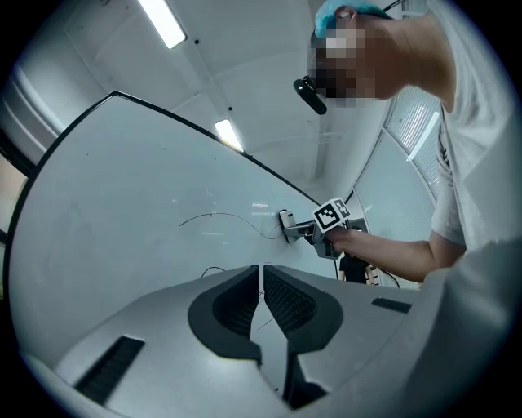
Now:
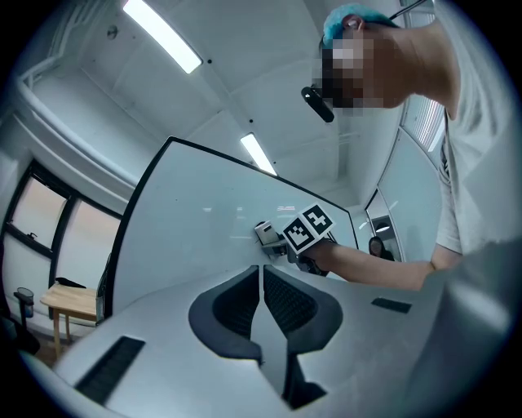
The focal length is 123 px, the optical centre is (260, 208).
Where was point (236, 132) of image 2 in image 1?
[211, 117]
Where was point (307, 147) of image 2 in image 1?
[287, 143]
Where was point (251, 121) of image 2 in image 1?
[230, 108]
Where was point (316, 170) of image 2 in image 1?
[293, 168]
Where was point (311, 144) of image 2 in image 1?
[291, 140]
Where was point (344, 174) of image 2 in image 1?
[321, 175]
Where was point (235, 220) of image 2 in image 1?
[155, 190]
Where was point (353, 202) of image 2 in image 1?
hidden
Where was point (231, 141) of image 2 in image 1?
[206, 127]
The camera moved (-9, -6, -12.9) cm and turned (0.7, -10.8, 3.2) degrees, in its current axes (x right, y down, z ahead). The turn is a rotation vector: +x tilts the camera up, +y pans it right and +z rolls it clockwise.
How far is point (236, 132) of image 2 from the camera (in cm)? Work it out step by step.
In image 1: (211, 117)
Lens distortion: too large to triangulate
Depth by eye: about 175.4 cm
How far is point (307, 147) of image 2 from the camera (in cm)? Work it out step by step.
In image 1: (287, 143)
Lens distortion: too large to triangulate
Depth by eye: about 220.5 cm
